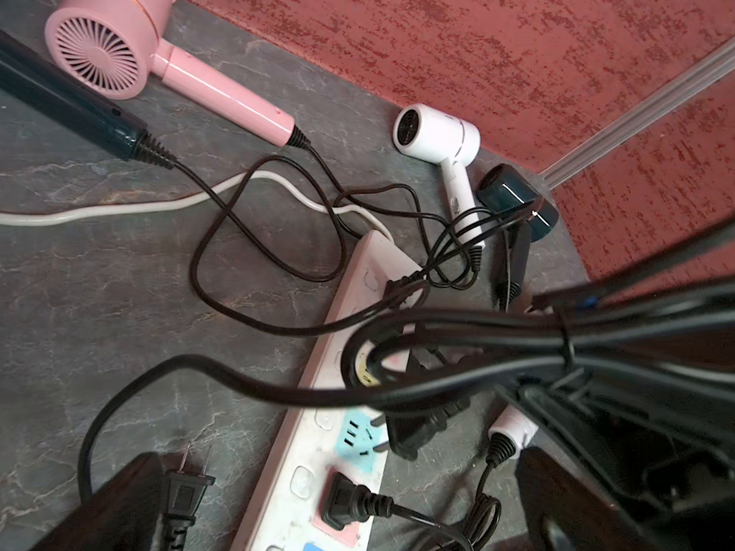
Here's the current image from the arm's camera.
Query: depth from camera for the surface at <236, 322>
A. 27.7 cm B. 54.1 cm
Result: A.
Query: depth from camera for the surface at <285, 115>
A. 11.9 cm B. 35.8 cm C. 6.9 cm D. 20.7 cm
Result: B.
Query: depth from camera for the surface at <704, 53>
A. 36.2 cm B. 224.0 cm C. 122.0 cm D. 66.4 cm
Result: D.
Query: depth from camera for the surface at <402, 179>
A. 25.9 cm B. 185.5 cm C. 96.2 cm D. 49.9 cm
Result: D.
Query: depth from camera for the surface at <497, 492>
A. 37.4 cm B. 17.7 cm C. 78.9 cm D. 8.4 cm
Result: A.
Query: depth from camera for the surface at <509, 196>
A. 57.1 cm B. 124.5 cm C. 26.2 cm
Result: A.
